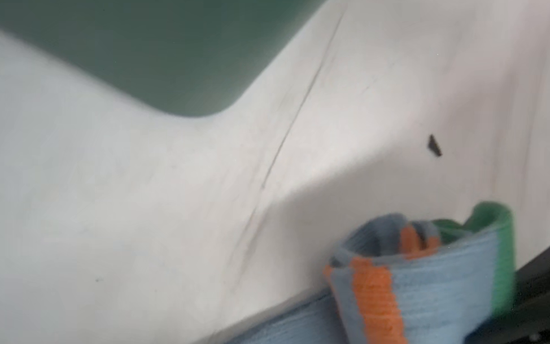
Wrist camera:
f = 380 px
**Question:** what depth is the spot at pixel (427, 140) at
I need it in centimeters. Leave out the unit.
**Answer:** 17.6

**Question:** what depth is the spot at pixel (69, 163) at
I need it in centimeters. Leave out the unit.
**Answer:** 11.2

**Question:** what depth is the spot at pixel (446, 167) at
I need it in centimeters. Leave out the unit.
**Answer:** 17.6

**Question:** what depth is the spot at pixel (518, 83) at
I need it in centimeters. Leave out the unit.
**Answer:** 21.8

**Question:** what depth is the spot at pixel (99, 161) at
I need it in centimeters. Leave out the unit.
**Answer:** 11.5

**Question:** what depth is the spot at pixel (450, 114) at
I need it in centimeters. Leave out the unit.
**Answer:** 18.7

